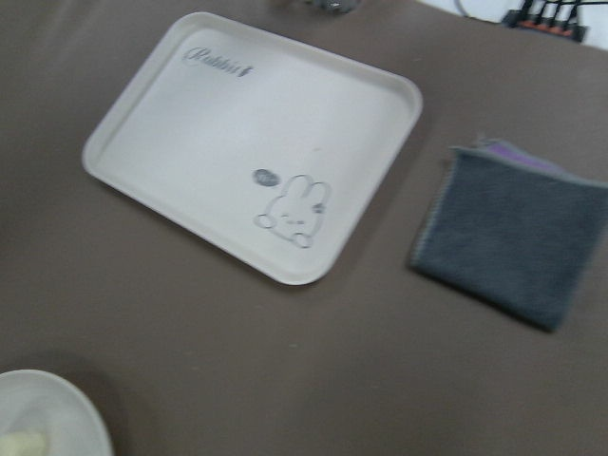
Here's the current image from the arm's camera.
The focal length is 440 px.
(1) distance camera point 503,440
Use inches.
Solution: 12.4
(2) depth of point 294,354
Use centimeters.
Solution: 36.7
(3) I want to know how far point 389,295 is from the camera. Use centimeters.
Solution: 36.6
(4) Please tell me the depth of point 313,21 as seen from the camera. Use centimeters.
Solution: 47.9
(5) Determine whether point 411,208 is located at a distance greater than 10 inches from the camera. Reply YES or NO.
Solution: YES
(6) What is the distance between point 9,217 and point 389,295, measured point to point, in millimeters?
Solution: 416
